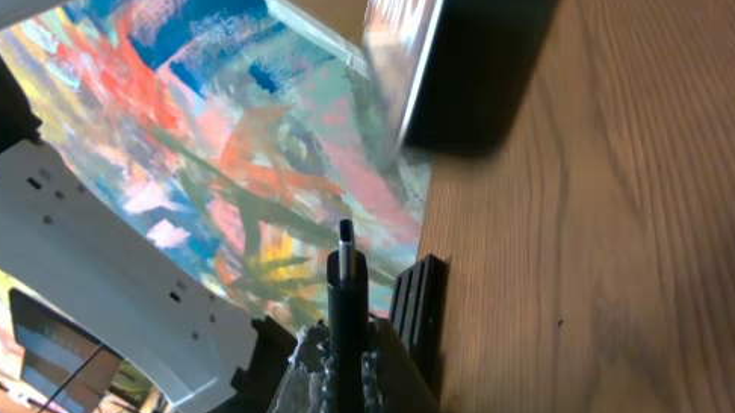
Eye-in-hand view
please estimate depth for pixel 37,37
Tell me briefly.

Pixel 37,37 sits about 36.2in away.

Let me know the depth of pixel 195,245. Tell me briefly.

I'd estimate 51.0in.

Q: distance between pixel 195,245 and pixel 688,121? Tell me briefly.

They're about 46.6in apart.

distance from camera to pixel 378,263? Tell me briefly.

45.5in from the camera.

